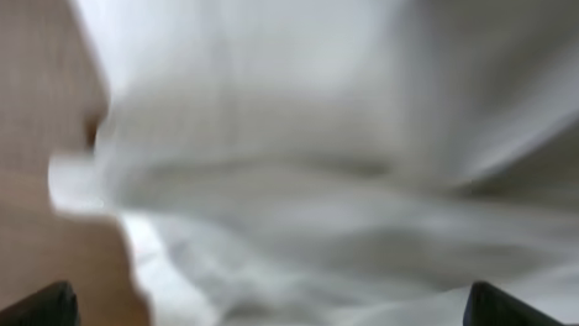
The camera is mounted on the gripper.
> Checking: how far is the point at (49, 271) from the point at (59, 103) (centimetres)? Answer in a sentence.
Measured point to point, the point at (49, 271) and the point at (59, 103) are 7.8 cm apart.
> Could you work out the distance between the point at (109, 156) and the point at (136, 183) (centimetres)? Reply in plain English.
Straight-line distance, the point at (109, 156) to the point at (136, 183): 1.2 cm.
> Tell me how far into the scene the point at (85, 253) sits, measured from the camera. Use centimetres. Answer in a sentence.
Looking through the camera, the point at (85, 253) is about 14.0 cm away.
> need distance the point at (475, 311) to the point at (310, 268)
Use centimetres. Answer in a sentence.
distance from the point at (475, 311) to the point at (310, 268) is roughly 6.3 cm
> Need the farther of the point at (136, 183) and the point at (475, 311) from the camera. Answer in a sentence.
Of the point at (136, 183) and the point at (475, 311), the more remote from the camera is the point at (136, 183).
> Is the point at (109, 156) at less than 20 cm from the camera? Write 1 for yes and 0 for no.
1
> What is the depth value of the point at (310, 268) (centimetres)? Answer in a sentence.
As far as I can tell, the point at (310, 268) is 14.5 cm from the camera.
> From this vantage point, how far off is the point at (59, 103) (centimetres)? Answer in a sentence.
As far as I can tell, the point at (59, 103) is 10.1 cm from the camera.
